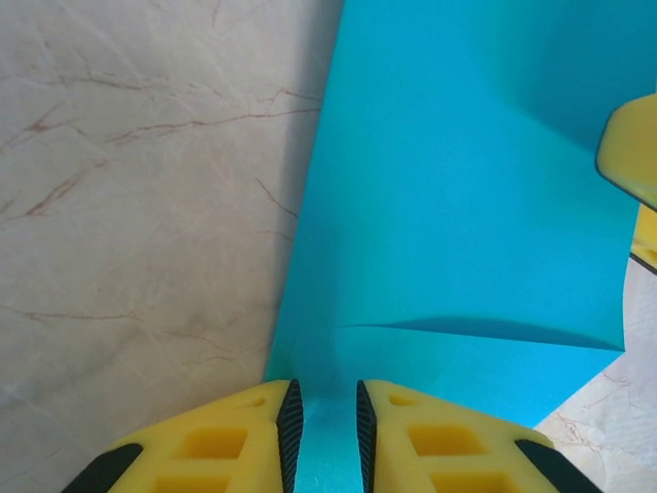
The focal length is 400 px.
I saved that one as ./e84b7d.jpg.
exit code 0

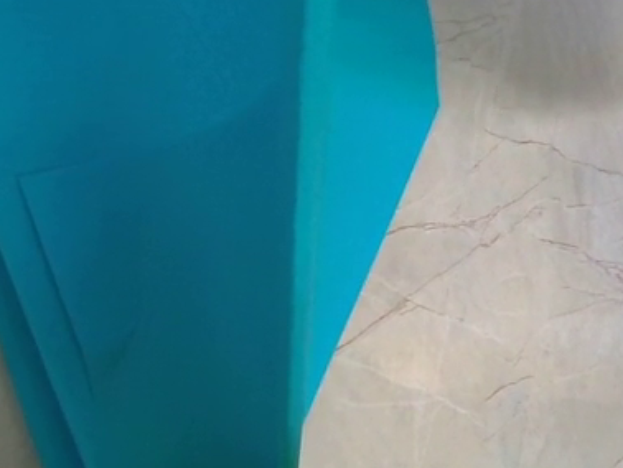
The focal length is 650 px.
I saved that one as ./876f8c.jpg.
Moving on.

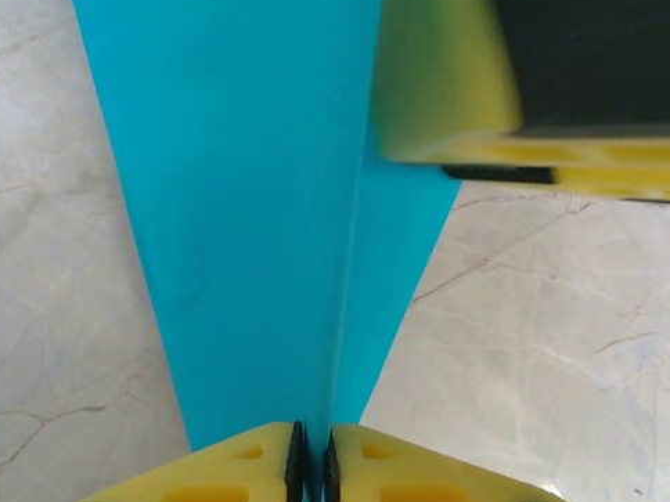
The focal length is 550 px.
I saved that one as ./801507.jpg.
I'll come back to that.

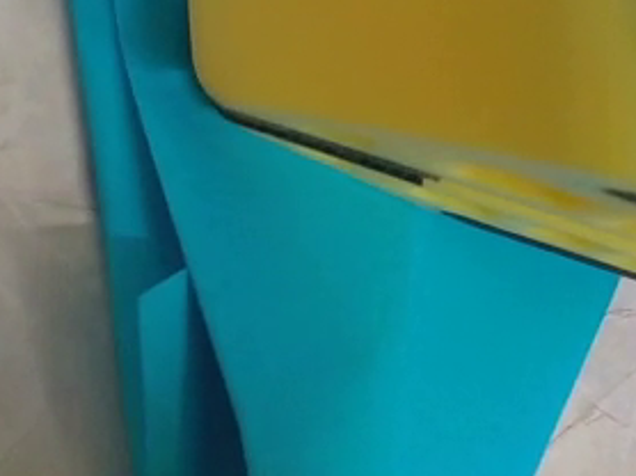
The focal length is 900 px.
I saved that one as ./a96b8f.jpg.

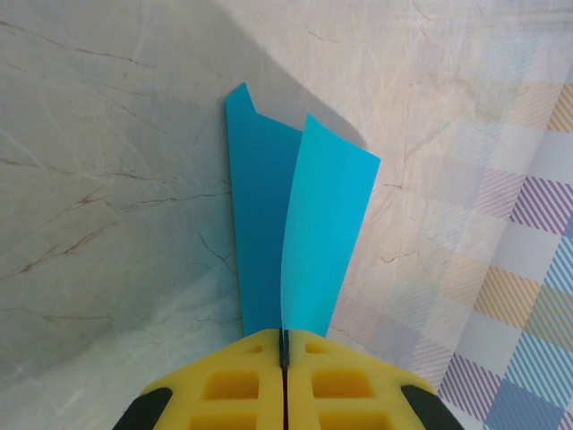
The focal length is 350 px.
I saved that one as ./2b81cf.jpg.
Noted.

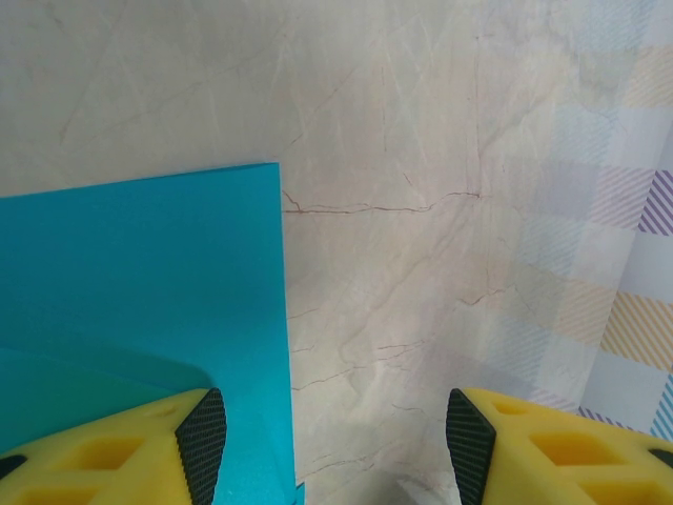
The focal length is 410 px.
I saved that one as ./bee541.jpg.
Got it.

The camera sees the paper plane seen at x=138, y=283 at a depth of 7 centimetres.
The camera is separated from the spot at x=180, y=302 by 8 centimetres.
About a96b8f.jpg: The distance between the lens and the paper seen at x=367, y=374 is 10 centimetres.
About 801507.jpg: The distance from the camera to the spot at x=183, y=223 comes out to 12 centimetres.
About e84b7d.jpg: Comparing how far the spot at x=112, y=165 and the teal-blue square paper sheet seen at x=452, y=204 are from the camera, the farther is the teal-blue square paper sheet seen at x=452, y=204.
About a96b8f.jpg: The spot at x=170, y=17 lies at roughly 8 centimetres from the camera.
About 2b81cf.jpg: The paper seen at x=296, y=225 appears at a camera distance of 13 centimetres.
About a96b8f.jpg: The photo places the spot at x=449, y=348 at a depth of 11 centimetres.
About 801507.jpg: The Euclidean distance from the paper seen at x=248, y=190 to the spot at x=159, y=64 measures 4 centimetres.
